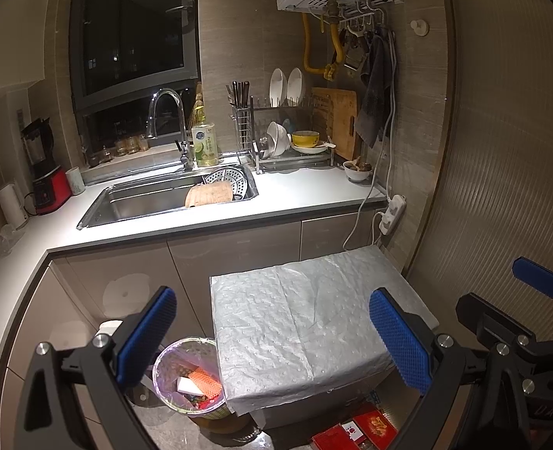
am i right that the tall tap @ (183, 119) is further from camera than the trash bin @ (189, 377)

Yes

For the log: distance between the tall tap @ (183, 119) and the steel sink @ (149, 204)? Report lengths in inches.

17.8

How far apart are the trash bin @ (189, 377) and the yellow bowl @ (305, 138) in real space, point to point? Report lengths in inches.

41.2

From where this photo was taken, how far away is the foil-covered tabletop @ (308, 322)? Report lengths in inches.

22.4

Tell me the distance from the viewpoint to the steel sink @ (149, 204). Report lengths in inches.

42.5

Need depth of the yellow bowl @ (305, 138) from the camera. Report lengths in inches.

38.2

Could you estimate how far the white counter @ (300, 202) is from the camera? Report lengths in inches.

30.7

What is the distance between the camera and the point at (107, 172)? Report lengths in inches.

41.0

